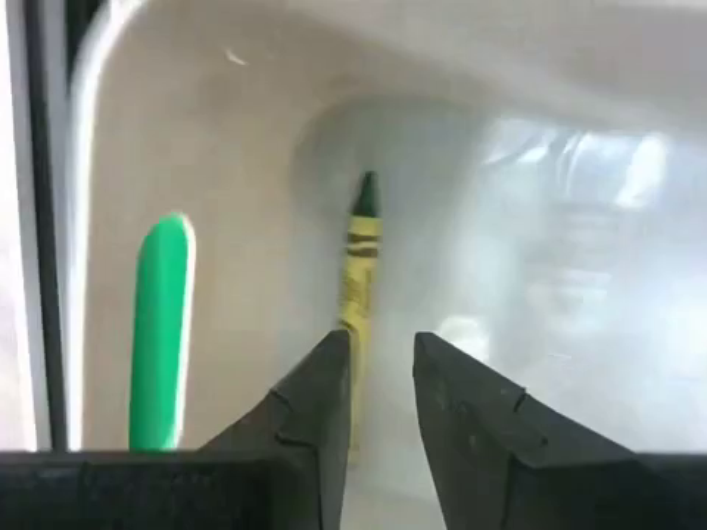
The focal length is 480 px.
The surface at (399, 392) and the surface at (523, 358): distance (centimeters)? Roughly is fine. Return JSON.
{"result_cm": 4}

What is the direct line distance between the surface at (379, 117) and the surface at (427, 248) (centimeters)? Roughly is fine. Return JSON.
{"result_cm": 4}

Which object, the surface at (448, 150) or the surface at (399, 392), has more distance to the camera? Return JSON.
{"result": "surface at (399, 392)"}

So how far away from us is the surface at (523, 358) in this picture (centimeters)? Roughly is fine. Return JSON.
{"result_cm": 14}

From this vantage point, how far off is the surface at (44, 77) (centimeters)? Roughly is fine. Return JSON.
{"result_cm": 14}

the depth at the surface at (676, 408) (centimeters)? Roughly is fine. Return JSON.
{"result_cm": 14}

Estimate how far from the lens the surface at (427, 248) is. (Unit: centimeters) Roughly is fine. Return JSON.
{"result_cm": 14}

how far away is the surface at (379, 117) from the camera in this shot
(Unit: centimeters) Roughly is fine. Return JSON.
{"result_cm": 13}

